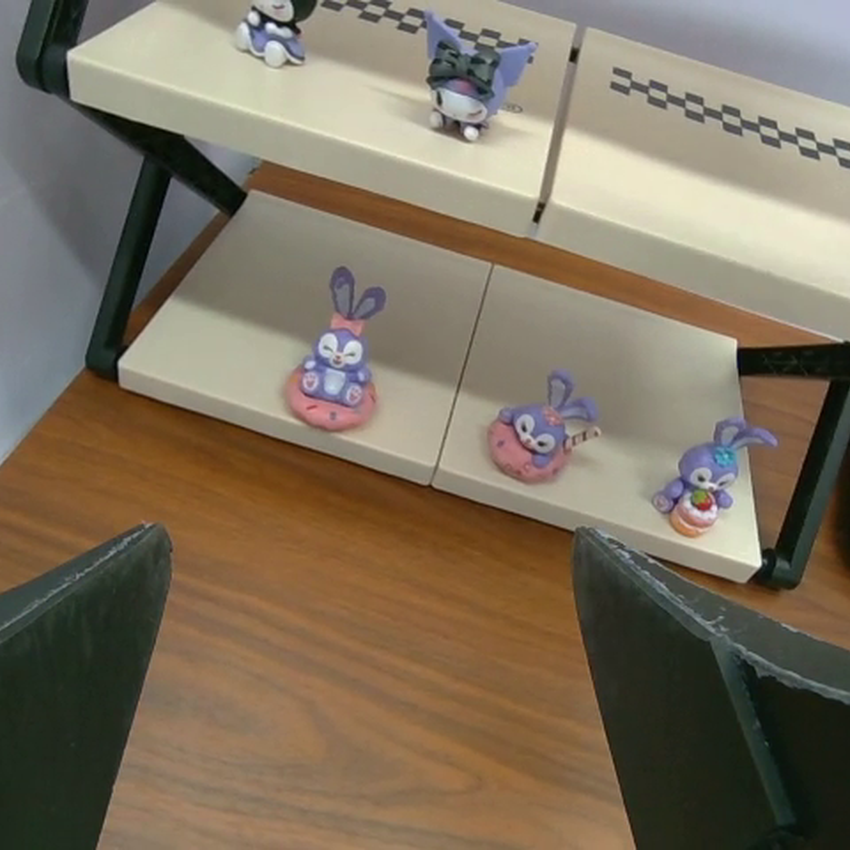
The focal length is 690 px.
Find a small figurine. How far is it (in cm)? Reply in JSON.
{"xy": [532, 443], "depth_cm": 44.1}
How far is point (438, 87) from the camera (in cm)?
31.3
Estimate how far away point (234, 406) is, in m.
0.467
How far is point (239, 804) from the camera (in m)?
0.341
